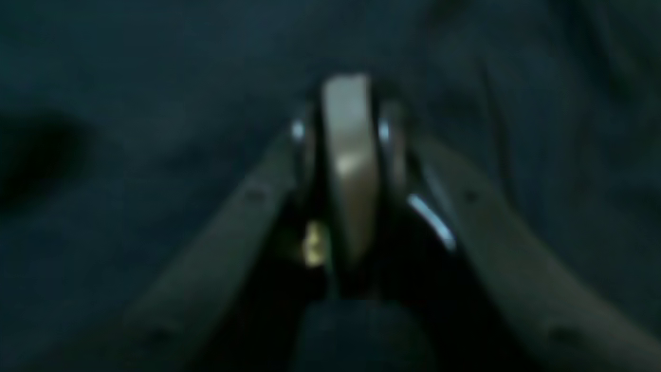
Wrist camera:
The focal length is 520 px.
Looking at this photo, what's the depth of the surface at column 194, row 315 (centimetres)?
Approximately 6.3 centimetres

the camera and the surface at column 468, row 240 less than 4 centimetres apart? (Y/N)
N

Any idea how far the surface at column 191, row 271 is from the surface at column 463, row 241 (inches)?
Approximately 1.4 inches

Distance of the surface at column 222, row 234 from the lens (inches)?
Approximately 3.1 inches

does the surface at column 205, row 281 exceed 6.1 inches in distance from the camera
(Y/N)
N

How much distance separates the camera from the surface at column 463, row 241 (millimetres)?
Approximately 71 millimetres

